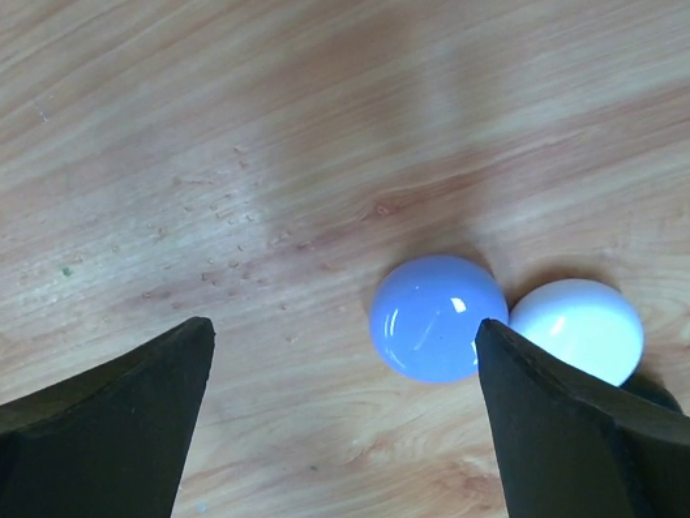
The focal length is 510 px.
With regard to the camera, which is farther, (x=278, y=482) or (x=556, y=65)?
(x=278, y=482)

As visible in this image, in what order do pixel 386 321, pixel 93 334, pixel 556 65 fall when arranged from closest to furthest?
pixel 556 65
pixel 386 321
pixel 93 334

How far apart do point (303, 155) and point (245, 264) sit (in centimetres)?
4.7

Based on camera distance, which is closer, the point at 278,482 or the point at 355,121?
the point at 355,121

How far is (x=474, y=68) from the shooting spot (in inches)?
6.14

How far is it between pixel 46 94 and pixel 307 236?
96mm

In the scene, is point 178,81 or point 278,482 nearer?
point 178,81

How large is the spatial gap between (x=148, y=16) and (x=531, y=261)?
5.91 inches

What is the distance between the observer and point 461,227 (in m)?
0.179

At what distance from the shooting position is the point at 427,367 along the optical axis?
0.596 feet

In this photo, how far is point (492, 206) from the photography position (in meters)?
0.175

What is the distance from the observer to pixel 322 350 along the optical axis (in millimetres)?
205

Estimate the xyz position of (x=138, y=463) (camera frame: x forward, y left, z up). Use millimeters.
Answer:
(105, 43, -42)

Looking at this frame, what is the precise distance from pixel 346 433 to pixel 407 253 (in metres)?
0.092

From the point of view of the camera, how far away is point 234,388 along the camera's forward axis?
21.6 centimetres

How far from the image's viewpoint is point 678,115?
15.8 cm

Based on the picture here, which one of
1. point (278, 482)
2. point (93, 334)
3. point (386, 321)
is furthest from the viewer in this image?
point (278, 482)

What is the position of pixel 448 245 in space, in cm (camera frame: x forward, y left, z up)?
(18.2, -3.7, 0.5)

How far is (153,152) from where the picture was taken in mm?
174

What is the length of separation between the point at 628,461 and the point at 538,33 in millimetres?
129

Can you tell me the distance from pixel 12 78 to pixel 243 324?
11.3 cm

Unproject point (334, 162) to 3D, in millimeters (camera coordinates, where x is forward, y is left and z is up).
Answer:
(172, 3, 32)

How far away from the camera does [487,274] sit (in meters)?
0.174
